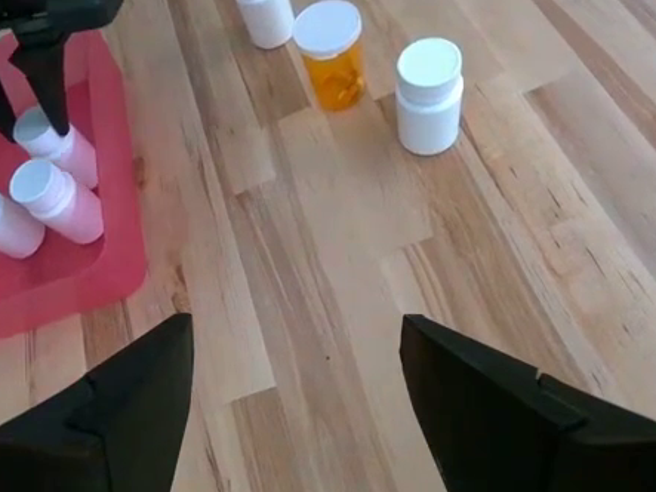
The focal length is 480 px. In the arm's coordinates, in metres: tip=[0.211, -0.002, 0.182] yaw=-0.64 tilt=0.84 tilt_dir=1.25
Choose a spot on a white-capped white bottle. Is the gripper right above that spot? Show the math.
White-capped white bottle: at (430, 92)
Spot straight below the gripper: (388, 413)
Offset right in the picture ≈ 0.047 m
Offset up in the picture ≈ 0.167 m
Picture right, in the arm's axes = (cos(yaw), sin(yaw)) = (cos(-0.64), sin(-0.64)) = (0.802, -0.597)
Picture up, in the arm's axes = (-sin(yaw), cos(yaw)) = (0.597, 0.802)
Move = offset right * picture right + offset up * picture up = 0.047 * (0.802, -0.597) + 0.167 * (0.597, 0.802) = (0.137, 0.106) m
New position = tip + move = (0.211, -0.002) + (0.137, 0.106) = (0.348, 0.104) m
Distance to move = sqrt(0.137^2 + 0.106^2) = 0.173 m
Lined up (within 0.02 m)? 0.173 >= 0.02, so no
